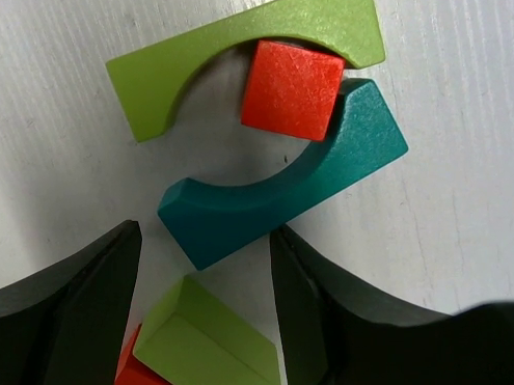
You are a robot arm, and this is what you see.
[request] Suppose a calibration error shifted a marker from the red cube seen at [292, 88] to the lime-green block seen at [205, 351]. In which direction is the shift, right or left?
[reply] Left
[request] Counting objects from the left edge of the photo, would the lime-green arch seen at [325, 20] be counted before the lime-green block seen at [205, 351]?
[reply] No
[request] Working up from the photo's lower edge, would the lime-green block seen at [205, 351] be met later than the red cube seen at [292, 88]?
[reply] No
